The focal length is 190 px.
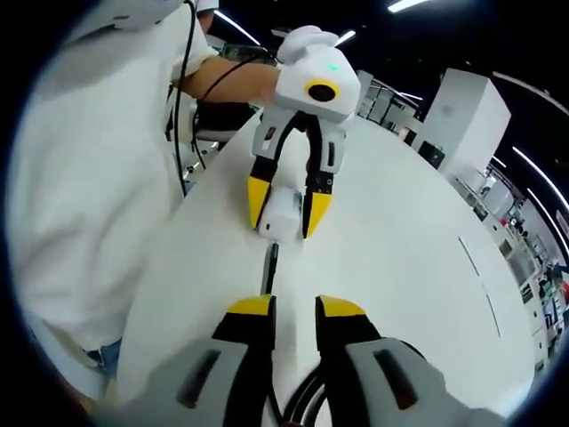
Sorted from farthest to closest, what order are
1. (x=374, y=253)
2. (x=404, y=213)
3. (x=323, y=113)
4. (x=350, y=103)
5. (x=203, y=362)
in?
(x=404, y=213) → (x=374, y=253) → (x=323, y=113) → (x=350, y=103) → (x=203, y=362)

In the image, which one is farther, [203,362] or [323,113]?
[323,113]

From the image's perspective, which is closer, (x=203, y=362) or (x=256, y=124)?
(x=203, y=362)

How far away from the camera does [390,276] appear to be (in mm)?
197

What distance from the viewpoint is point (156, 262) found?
127mm

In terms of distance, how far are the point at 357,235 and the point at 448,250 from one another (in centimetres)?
24.5

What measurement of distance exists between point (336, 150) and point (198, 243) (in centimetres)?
16.7

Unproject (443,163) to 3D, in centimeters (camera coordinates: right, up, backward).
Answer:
(224.9, 79.9, -211.1)

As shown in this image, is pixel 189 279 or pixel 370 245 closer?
pixel 189 279

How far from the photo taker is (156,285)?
0.374 feet

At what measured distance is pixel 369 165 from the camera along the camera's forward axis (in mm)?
465

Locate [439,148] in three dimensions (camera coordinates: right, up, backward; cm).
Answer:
(223.9, 104.9, -212.7)

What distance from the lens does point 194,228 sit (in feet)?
0.548

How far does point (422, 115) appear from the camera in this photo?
2606mm

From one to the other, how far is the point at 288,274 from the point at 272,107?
165 mm

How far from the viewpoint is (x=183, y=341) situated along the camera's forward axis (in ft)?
0.304

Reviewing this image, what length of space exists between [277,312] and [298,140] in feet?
1.277

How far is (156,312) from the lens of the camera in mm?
98

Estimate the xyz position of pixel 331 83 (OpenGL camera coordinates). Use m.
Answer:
(0.027, 0.099, -0.113)

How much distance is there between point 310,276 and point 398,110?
6050 millimetres

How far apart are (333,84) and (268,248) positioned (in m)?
0.155

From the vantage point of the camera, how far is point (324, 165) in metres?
0.187

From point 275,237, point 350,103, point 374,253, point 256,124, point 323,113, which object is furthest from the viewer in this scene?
point 256,124
